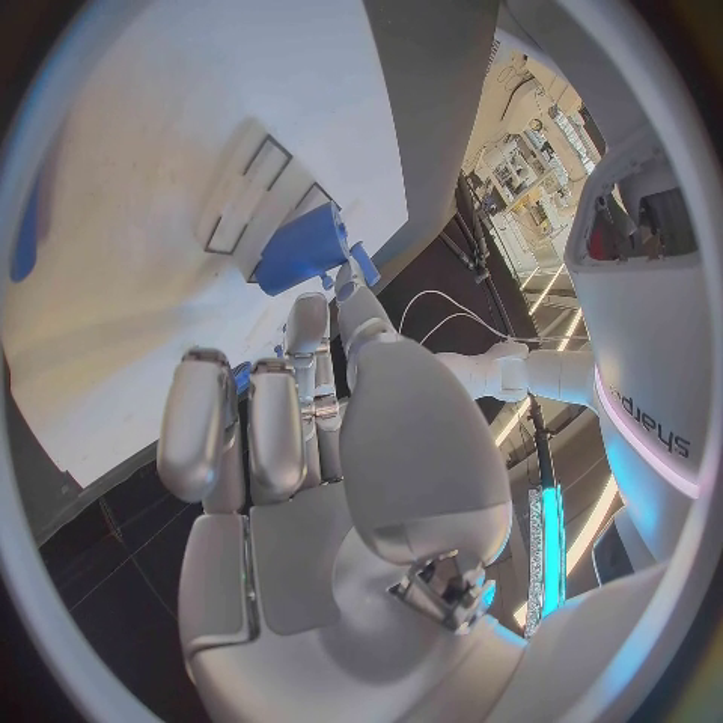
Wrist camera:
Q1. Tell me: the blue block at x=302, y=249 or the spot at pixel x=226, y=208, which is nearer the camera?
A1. The spot at pixel x=226, y=208, it seems.

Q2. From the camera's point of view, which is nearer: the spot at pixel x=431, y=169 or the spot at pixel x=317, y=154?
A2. That would be the spot at pixel x=317, y=154.

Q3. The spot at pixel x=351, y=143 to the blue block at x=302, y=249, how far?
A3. It comes to 66 mm.

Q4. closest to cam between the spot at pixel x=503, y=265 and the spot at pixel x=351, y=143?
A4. The spot at pixel x=351, y=143, by the look of it.

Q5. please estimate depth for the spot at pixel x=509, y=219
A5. 2338 mm, roughly.

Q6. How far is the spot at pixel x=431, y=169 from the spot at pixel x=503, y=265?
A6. Best guess: 1453 mm.

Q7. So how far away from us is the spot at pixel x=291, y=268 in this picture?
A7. About 110 mm from the camera.

